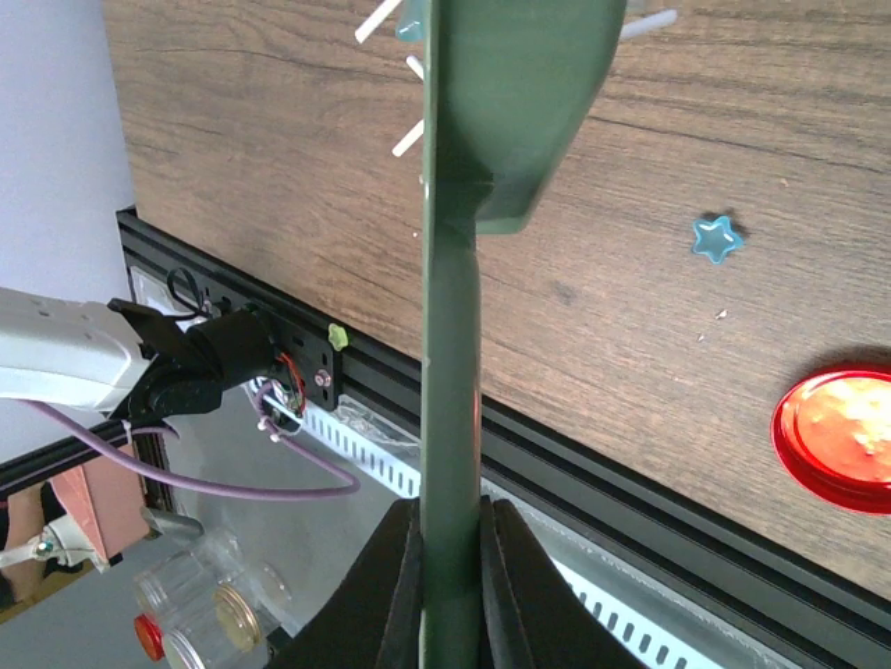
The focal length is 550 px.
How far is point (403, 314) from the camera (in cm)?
38.7
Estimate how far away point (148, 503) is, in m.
1.004
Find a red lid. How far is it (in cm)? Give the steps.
Location: (830, 428)
Endpoints: (831, 372), (831, 501)
Apparent size = 501 - 372 = 129 px
Actual size ~ 5.7 cm
Depth = focal length * actual size / apparent size = 550 * 5.7 / 129 = 24.3 cm
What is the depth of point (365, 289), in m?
0.404
